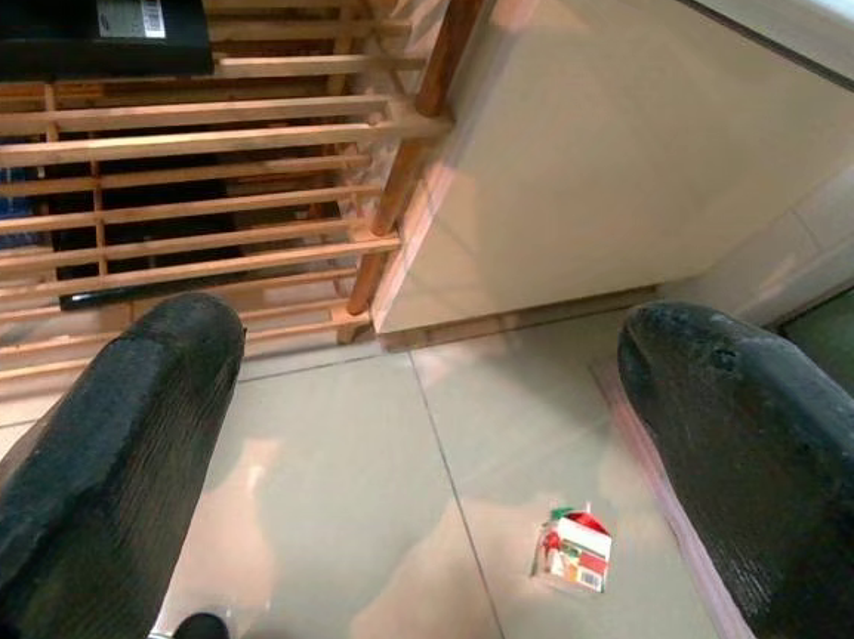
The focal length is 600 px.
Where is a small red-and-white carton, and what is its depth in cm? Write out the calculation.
Pixel: (573, 549)
Endpoints: (538, 538), (610, 554)
Size in pixels = sqrt((610 - 538)**2 + (554 - 538)**2) = 74 px
Real size ~ 9.3 cm
Distance = focal length * real size / size in pixels = 600 * 9.3 / 74 = 75.4 cm
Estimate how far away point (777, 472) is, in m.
0.066
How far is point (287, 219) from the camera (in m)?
0.857
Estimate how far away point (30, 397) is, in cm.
72.7
